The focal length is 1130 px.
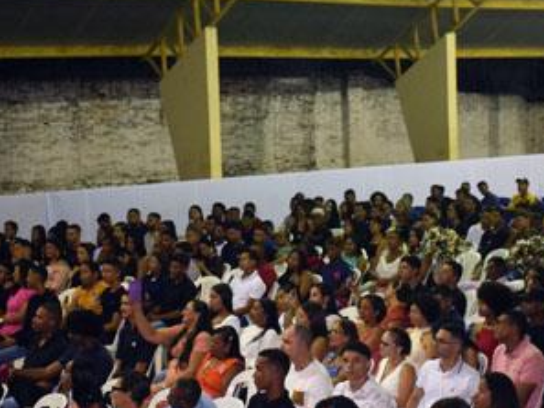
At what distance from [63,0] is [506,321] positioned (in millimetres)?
12273

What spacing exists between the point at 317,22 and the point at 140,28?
3.31 meters

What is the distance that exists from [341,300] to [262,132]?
11.8 meters

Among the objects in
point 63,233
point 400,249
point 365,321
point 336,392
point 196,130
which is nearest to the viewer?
point 336,392

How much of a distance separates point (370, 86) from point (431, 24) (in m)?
2.35

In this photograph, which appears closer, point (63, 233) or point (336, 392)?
point (336, 392)

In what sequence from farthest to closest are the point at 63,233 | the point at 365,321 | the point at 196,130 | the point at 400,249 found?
the point at 196,130 → the point at 63,233 → the point at 400,249 → the point at 365,321

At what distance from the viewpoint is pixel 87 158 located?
1990cm

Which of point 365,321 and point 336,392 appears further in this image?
point 365,321

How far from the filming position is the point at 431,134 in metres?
20.8

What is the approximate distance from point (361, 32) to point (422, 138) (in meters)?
2.25

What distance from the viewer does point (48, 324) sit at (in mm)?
7460

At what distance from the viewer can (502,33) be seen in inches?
881

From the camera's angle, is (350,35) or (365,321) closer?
(365,321)

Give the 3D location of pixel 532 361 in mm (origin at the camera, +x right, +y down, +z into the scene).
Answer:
(1425, 863, 6122)

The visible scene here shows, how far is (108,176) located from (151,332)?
493 inches

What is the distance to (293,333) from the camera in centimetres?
622

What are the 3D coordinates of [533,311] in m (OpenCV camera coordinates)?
(1.62, 0.67, 6.91)

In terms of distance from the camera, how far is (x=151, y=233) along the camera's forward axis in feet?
46.5

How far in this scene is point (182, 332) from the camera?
8.05 m

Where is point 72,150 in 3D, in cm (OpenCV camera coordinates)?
(-341, -91, 1972)

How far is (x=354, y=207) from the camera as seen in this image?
14.9m

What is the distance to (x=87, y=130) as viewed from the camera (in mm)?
19820
